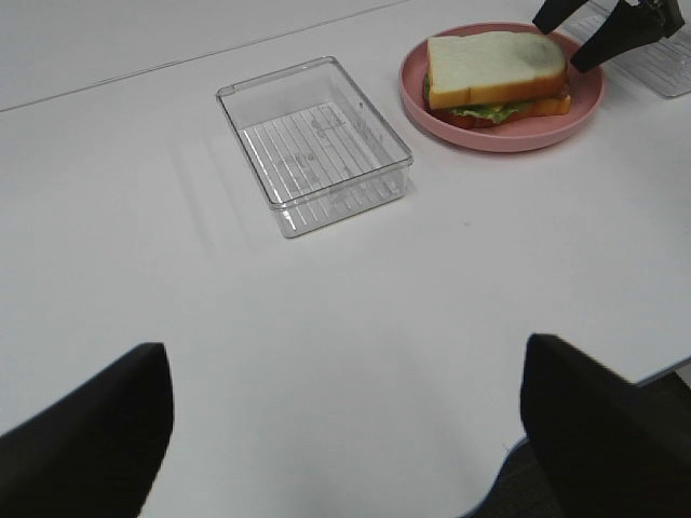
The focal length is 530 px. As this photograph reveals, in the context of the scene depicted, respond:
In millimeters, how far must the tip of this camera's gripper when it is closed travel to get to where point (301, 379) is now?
278

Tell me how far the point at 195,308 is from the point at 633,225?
37.6 cm

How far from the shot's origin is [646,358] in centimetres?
38.1

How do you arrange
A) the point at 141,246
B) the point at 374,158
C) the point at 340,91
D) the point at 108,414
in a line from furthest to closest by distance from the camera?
the point at 340,91
the point at 374,158
the point at 141,246
the point at 108,414

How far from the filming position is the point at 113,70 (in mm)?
681

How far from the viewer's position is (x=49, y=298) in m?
0.451

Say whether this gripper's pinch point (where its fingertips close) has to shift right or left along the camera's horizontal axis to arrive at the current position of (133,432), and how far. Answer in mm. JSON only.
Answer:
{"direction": "left", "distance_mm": 39}

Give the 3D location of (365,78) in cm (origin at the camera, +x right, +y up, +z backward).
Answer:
(2.6, 18.6, -63.3)

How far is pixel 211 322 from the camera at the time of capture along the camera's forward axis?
1.394ft

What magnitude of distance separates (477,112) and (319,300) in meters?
0.252

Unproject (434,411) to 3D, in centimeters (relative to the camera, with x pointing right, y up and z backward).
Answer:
(6.2, -12.1, -36.6)

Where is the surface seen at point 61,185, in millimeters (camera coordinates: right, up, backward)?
(-286, 51, -544)

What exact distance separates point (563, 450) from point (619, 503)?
0.018 metres

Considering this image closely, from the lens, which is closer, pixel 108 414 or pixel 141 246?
pixel 108 414

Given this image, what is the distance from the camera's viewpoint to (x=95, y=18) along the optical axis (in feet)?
2.542

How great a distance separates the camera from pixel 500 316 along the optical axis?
1.347ft

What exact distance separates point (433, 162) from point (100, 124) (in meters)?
0.375

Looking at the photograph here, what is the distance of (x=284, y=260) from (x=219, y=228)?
0.075 metres

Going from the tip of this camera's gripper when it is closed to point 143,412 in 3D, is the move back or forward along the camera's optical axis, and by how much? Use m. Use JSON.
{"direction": "back", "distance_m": 0.017}

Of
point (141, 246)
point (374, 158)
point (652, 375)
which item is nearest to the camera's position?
point (652, 375)

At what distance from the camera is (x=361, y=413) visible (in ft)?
1.206

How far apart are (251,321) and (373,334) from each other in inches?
3.84

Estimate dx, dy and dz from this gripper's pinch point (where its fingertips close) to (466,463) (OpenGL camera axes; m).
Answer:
(0.079, -0.114, -0.222)

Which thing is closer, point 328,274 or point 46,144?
point 328,274

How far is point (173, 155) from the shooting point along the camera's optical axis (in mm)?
563

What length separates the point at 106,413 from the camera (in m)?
0.090
